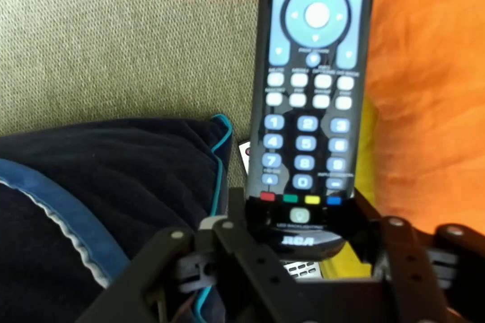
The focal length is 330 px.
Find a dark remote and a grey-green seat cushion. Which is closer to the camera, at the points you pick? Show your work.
Dark remote: at (312, 30), depth ≈ 13.3 cm
Grey-green seat cushion: at (56, 63), depth ≈ 30.7 cm
Compare the depths: 13.3 < 30.7
Closer: dark remote
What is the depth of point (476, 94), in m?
0.17
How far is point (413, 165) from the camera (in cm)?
19.1
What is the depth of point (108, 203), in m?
0.18
